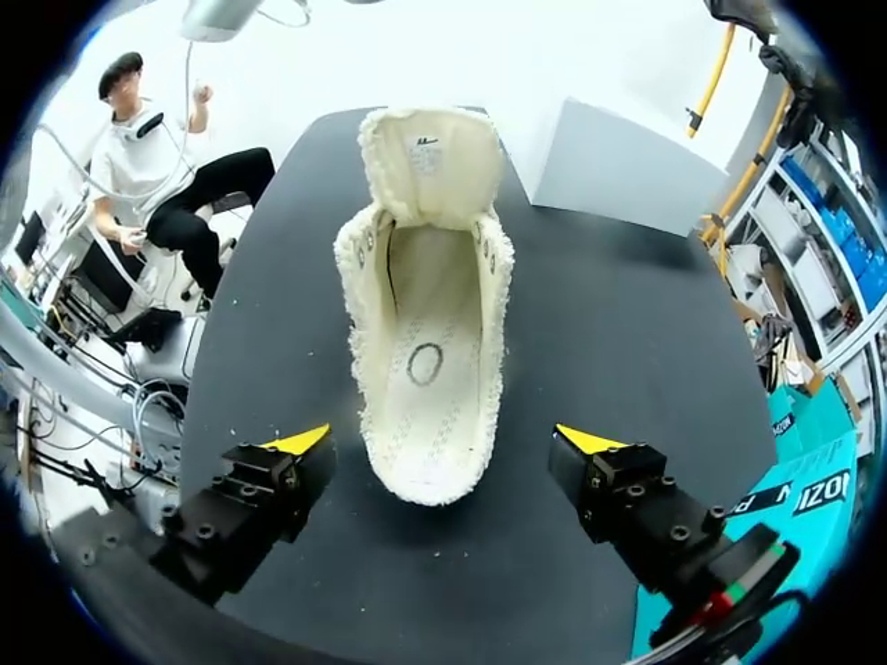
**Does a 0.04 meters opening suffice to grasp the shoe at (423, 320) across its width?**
no

